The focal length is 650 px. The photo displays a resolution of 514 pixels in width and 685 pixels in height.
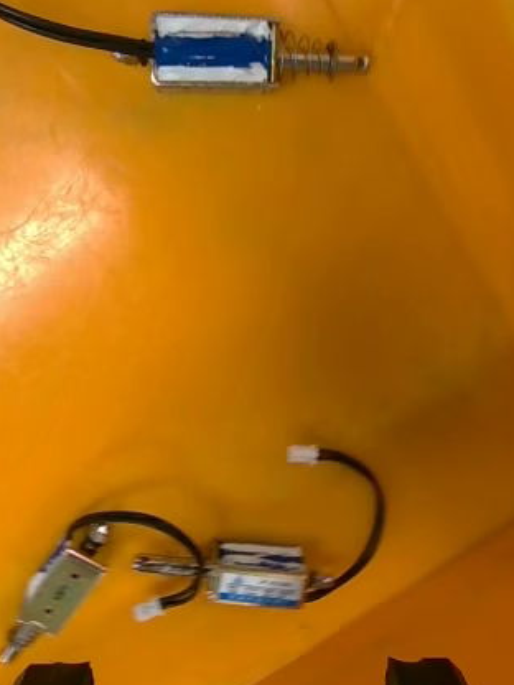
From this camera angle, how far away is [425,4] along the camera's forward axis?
13.6 cm

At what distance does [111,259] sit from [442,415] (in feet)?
0.361

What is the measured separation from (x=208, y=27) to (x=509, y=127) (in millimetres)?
72

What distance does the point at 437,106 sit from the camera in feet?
0.527

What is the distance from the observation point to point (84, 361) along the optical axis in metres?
0.183

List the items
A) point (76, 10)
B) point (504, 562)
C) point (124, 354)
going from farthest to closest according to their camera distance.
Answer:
1. point (504, 562)
2. point (124, 354)
3. point (76, 10)

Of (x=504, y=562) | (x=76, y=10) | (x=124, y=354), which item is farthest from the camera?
(x=504, y=562)

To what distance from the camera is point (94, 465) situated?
19.2 centimetres

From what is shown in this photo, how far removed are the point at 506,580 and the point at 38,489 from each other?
0.483ft

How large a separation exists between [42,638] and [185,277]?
0.421ft

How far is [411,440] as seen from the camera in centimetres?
20.2

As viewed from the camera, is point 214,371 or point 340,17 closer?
point 340,17

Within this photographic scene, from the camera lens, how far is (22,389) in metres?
0.183

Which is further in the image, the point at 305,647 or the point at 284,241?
the point at 305,647

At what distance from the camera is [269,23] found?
0.508 ft

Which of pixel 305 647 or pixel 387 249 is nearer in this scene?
pixel 387 249

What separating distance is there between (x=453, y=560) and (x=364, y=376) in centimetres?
7.5

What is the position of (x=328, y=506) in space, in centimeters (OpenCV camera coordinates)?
(2.3, 5.2, 20.5)

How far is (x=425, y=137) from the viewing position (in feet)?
0.567

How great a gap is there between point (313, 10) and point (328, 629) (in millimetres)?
190

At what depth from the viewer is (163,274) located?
0.180 meters

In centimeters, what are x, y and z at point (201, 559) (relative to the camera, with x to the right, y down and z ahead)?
(-1.7, 6.7, 19.7)

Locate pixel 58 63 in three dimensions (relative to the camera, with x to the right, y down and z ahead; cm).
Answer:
(-4.9, -6.9, 16.3)
